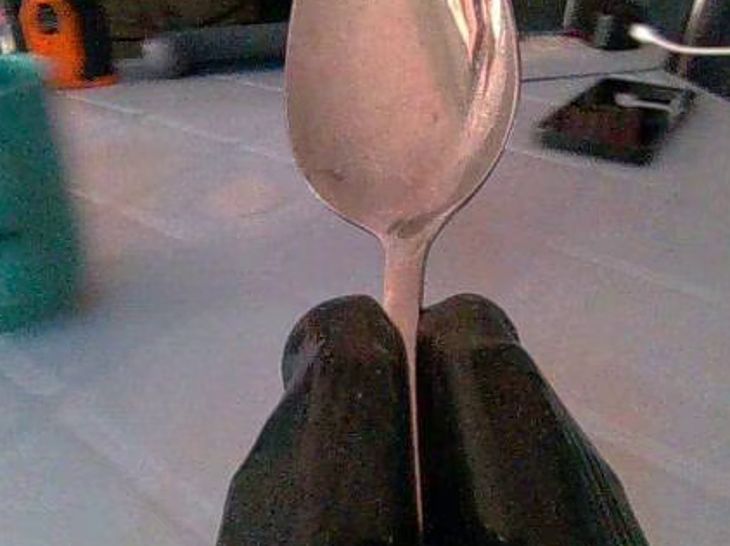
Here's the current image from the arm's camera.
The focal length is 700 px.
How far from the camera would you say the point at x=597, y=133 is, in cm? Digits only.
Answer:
42.3
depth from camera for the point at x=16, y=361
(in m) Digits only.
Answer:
0.243
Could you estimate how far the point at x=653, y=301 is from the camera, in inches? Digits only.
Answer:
11.0
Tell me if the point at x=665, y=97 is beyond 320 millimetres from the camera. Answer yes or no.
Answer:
Yes
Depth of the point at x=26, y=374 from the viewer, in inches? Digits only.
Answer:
9.3
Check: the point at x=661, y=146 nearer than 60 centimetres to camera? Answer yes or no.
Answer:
Yes
